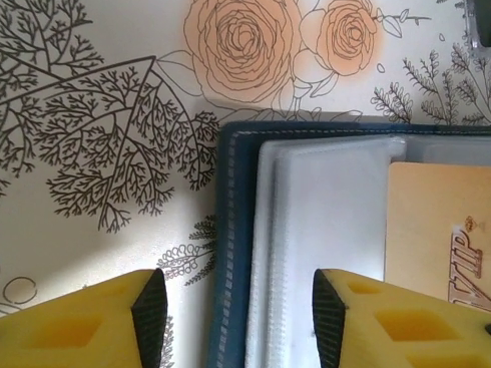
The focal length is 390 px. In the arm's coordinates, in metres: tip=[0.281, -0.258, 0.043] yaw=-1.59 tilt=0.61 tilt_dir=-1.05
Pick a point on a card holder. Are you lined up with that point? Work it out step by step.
Card holder: pixel (233, 234)
Going straight down, the gripper lands at: (190, 245)
Offset right in the picture ~ 0.011 m
Offset up in the picture ~ 0.004 m
Picture right, in the arm's axes = (cos(yaw), sin(yaw)) = (cos(-1.59), sin(-1.59)) = (-0.019, -1.000)
Picture up, in the arm's axes = (-sin(yaw), cos(yaw)) = (1.000, -0.019)
Move = offset right * picture right + offset up * picture up = 0.011 * (-0.019, -1.000) + 0.004 * (1.000, -0.019) = (0.004, -0.011) m
New position = tip + move = (0.281, -0.258) + (0.004, -0.011) = (0.285, -0.269) m
Distance to move = sqrt(0.004**2 + (-0.011)**2) = 0.012 m
Lined up (within 0.02 m)? 0.012 < 0.02, so yes
